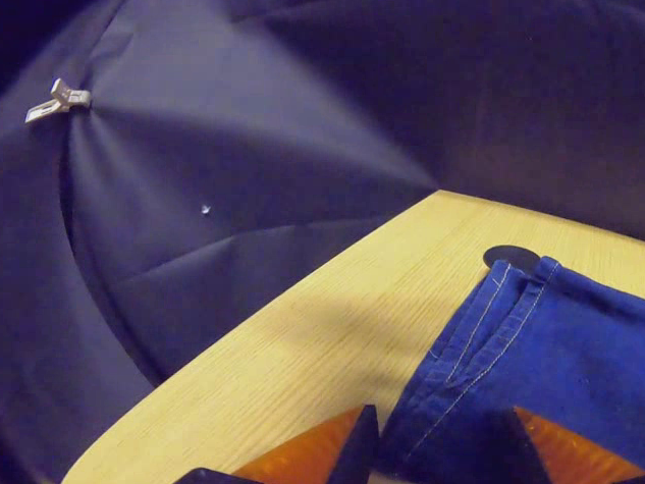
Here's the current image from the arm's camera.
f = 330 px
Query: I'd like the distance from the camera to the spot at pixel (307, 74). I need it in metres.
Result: 0.359 metres
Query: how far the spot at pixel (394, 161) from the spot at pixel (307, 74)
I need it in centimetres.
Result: 17.3 centimetres
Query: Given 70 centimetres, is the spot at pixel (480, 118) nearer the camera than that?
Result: Yes
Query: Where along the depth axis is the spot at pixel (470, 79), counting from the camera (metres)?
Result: 0.261 metres
